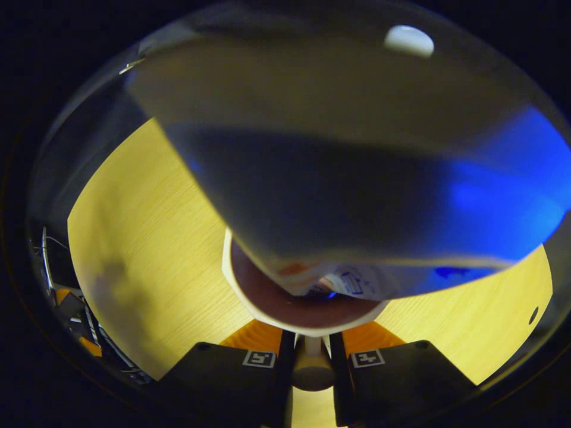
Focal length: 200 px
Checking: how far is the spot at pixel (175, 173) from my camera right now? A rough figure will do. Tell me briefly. Close to 22 centimeters.
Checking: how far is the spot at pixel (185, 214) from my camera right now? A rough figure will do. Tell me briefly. Close to 20 centimeters.
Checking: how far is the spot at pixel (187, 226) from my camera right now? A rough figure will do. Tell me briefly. Close to 19 centimeters.
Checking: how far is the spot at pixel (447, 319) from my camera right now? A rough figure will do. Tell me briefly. Close to 12 centimeters.
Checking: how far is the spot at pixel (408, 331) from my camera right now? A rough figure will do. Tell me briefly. Close to 13 centimeters.
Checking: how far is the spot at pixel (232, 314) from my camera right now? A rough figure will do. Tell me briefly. Close to 15 centimeters.
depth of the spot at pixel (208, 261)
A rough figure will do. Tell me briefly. 17 centimeters or so.
